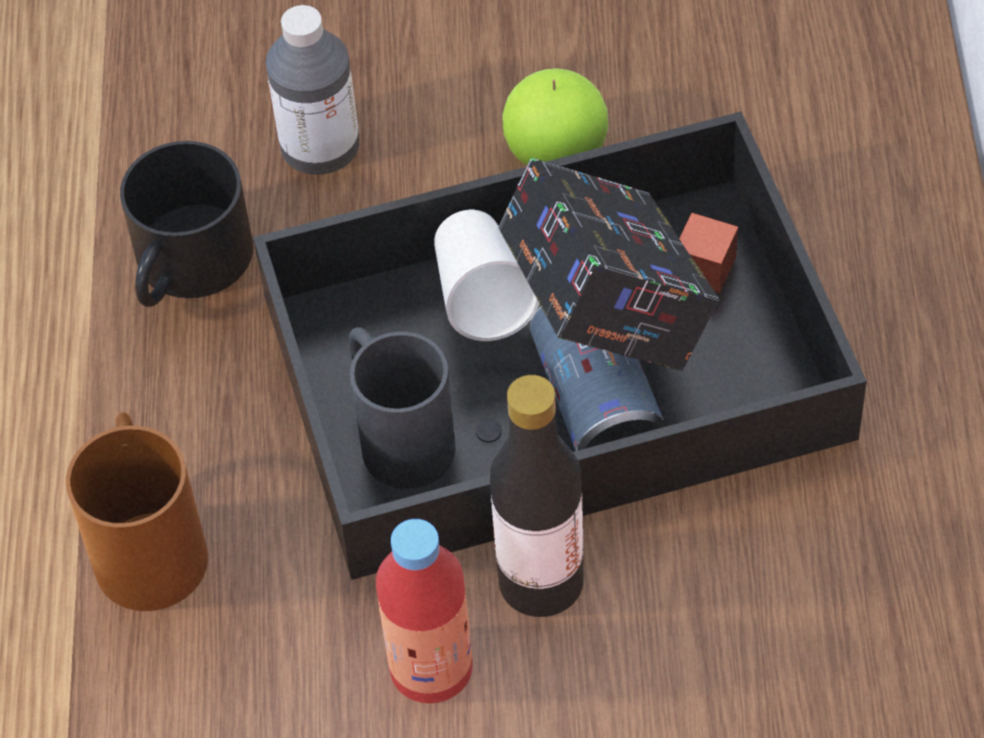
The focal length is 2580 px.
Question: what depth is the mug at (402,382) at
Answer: ~1.86 m.

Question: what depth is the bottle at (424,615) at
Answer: ~1.66 m.

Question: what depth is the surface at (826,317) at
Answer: ~1.84 m.

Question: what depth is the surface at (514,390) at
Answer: ~1.62 m.

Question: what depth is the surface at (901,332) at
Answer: ~1.92 m.

